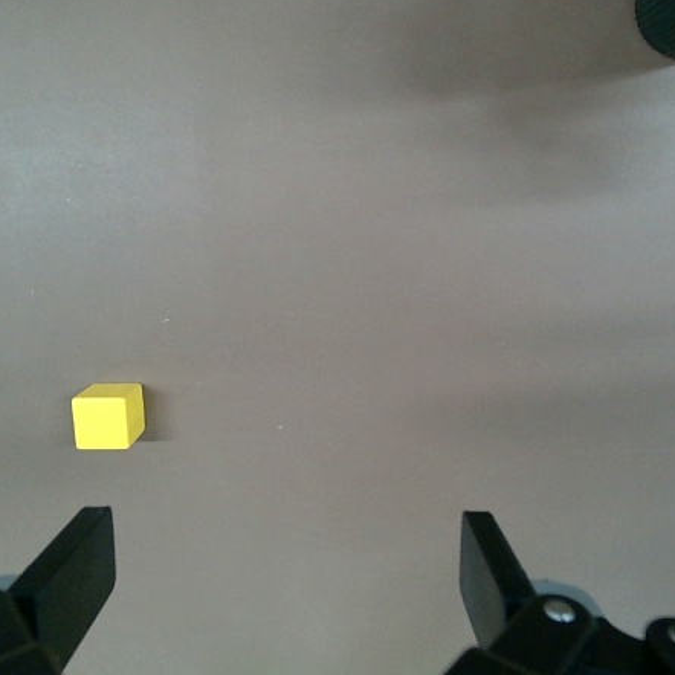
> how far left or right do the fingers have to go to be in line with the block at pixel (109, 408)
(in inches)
7 inches left
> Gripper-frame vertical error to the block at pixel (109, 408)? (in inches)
3 inches down
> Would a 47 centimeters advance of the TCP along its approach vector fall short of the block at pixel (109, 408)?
no
